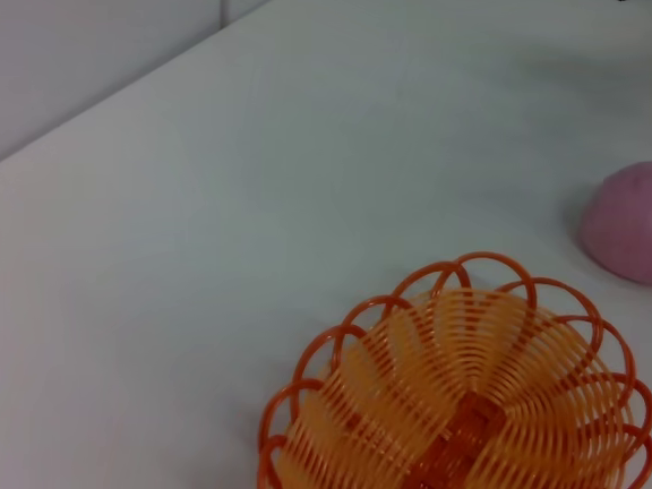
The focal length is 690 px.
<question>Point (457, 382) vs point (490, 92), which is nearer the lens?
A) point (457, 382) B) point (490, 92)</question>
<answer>A</answer>
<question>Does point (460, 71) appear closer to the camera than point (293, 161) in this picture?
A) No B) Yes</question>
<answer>A</answer>
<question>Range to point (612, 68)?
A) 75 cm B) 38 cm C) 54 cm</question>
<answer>C</answer>
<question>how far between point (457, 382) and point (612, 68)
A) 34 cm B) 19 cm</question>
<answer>A</answer>
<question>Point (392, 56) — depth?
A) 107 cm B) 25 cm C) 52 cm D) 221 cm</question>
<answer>C</answer>
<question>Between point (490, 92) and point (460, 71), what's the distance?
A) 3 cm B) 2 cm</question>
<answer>A</answer>
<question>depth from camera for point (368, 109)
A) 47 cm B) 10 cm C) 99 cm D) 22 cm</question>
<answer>A</answer>
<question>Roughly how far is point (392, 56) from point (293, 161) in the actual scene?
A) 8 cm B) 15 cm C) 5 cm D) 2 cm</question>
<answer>B</answer>
